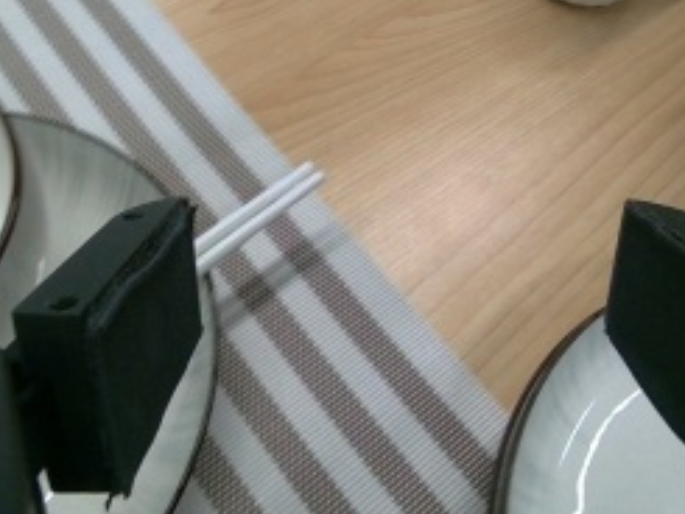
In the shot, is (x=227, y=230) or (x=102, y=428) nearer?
(x=102, y=428)

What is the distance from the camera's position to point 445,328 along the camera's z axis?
21.9 centimetres

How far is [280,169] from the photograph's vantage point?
0.243 metres

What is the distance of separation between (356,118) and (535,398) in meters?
0.140

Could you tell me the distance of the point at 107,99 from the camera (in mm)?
252

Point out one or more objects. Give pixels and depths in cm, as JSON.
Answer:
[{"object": "striped mat", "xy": [334, 384], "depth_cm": 20.8}]

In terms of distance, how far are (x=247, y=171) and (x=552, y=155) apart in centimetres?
12.8

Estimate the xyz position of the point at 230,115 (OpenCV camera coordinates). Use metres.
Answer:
(-0.046, -0.059, 0.253)

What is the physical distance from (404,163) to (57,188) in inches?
5.15

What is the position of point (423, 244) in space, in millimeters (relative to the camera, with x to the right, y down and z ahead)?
(32, -5, 233)

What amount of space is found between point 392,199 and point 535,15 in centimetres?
13.1

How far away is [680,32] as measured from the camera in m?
0.293

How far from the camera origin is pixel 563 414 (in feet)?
0.604

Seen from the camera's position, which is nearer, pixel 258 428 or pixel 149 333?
pixel 149 333

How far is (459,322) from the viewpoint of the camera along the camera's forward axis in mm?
220

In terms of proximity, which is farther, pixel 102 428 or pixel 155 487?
pixel 155 487

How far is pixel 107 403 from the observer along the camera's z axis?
0.075m

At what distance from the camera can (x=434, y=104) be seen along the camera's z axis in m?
0.262
